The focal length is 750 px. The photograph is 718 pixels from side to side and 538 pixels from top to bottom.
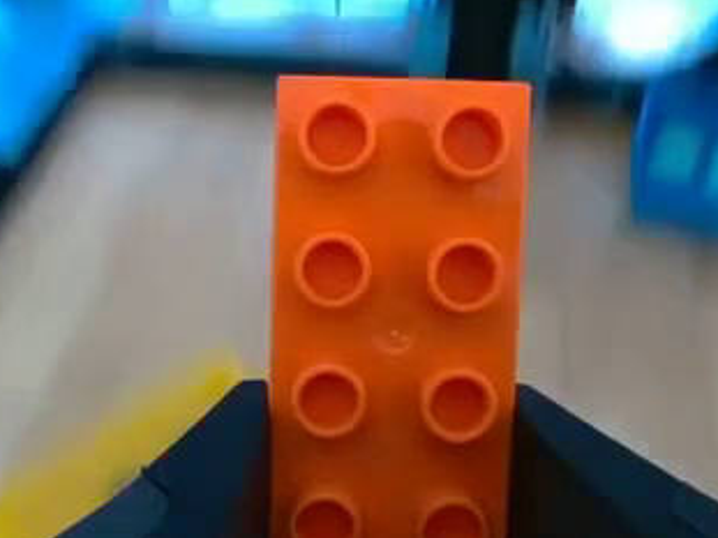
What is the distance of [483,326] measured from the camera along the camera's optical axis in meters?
0.10

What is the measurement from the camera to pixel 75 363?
487 mm

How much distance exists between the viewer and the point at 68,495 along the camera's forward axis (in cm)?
39.1

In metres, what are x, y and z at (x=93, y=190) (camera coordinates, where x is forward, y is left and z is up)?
(0.600, 0.217, 0.064)

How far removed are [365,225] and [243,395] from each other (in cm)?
2.8

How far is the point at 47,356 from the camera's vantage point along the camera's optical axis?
49.1 cm

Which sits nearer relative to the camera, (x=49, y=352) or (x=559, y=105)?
(x=49, y=352)

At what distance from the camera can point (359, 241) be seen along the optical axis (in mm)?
95

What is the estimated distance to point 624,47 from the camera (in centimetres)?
67.3

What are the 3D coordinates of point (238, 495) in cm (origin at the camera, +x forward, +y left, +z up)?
(7.1, 1.2, -2.2)

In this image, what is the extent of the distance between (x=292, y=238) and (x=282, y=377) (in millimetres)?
18

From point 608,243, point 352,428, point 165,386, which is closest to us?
point 352,428

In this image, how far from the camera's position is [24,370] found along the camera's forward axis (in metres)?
0.48

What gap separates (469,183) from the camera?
0.10 metres

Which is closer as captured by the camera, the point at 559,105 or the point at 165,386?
the point at 165,386

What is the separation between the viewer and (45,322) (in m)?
0.51

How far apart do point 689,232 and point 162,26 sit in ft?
1.68

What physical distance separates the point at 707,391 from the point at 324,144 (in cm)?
44.0

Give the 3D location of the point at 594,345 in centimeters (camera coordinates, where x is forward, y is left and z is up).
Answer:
(49.0, -15.2, -5.0)

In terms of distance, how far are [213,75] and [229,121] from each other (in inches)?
2.82

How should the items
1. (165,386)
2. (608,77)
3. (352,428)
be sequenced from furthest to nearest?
1. (608,77)
2. (165,386)
3. (352,428)

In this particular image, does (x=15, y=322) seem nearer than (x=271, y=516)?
No

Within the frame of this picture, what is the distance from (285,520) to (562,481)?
1.42 inches
